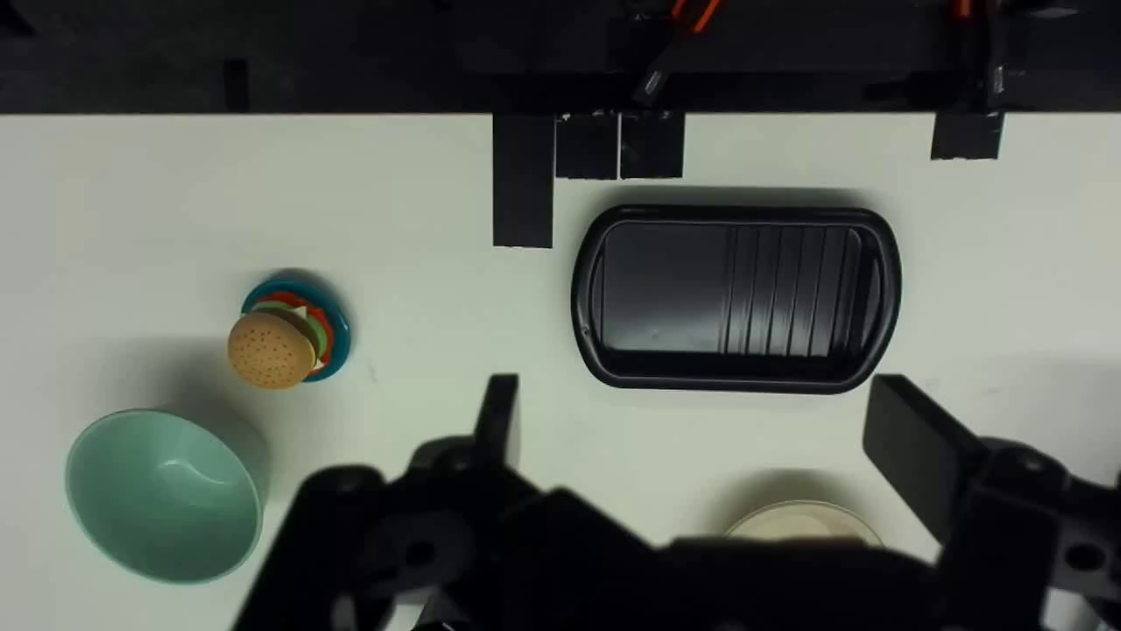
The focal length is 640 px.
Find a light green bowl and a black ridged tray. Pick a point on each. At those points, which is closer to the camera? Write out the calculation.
Light green bowl: pixel (167, 499), depth: about 60.3 cm
Black ridged tray: pixel (740, 299), depth: about 53.8 cm
Comparison: 53.8 < 60.3
Answer: black ridged tray
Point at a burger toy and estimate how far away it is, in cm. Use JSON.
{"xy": [273, 350], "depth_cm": 51.7}
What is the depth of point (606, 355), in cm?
55.1
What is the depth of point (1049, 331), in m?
0.54
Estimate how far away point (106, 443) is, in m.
0.55
